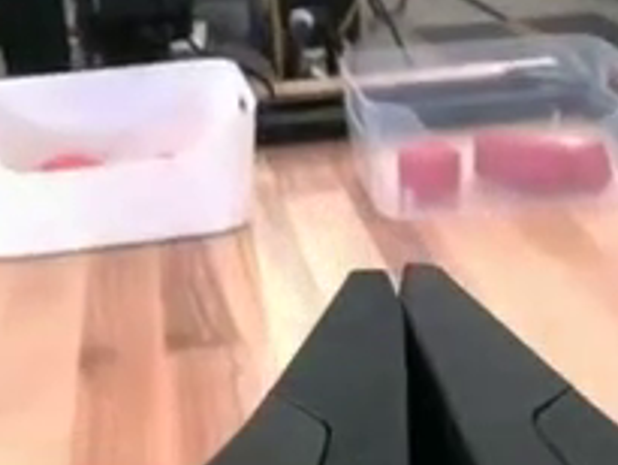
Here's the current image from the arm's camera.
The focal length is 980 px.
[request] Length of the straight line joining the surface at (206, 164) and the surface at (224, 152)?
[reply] about 1.4 cm
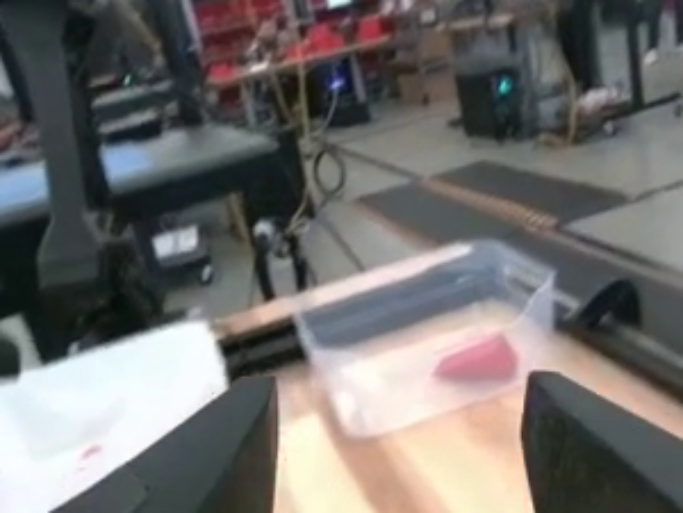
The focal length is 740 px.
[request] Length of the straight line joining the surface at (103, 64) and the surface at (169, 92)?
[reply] about 88.7 cm
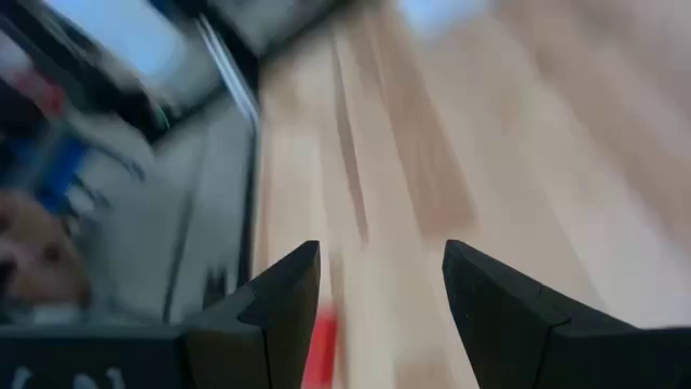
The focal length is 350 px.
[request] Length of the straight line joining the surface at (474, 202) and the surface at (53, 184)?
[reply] about 316.2 cm
